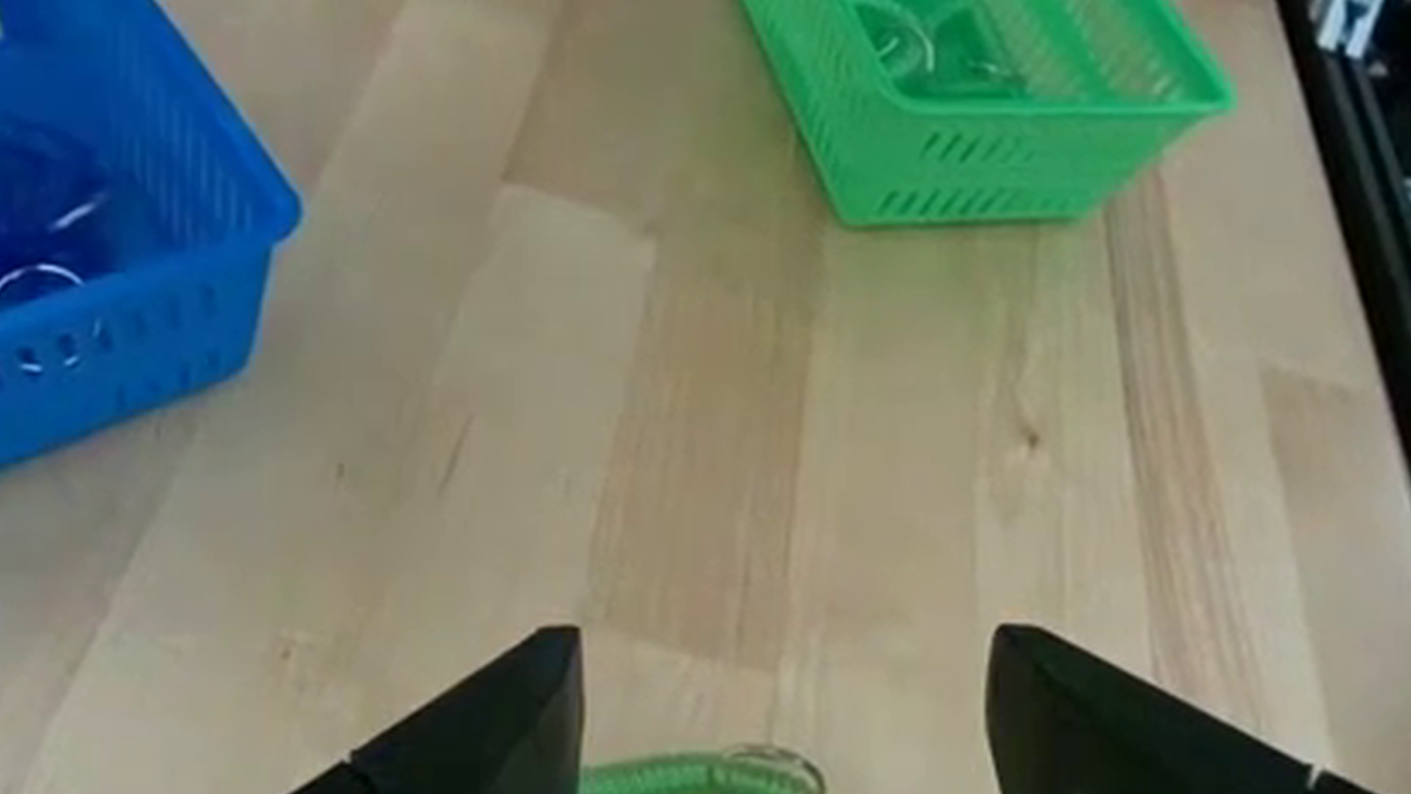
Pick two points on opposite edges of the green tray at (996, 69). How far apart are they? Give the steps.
Actual size ≈ 13.4 cm
Opposite edges: (761, 44), (1197, 44)
Size in the image = 1197 - 761 = 436 px
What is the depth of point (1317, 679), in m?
0.289
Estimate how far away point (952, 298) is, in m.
0.338
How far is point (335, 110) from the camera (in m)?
0.327
